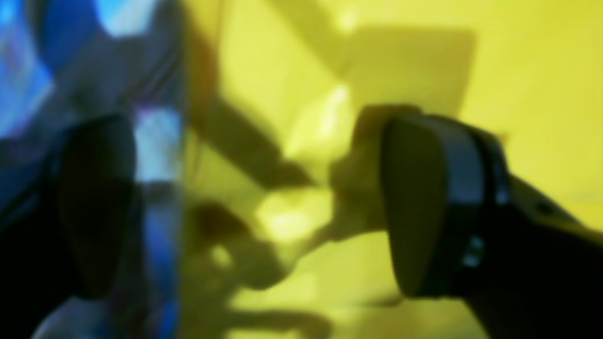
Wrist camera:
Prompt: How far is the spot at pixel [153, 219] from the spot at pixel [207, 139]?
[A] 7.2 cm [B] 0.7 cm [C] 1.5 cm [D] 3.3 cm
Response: [D]

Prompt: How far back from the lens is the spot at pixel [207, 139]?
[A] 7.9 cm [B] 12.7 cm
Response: [B]

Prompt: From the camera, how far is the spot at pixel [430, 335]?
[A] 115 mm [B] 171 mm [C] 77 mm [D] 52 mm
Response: [B]

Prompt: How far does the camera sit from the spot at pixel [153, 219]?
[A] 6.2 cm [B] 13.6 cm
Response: [B]

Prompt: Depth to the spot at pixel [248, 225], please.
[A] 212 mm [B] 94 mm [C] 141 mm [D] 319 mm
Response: [C]

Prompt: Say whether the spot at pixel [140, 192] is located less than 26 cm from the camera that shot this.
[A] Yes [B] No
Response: [A]

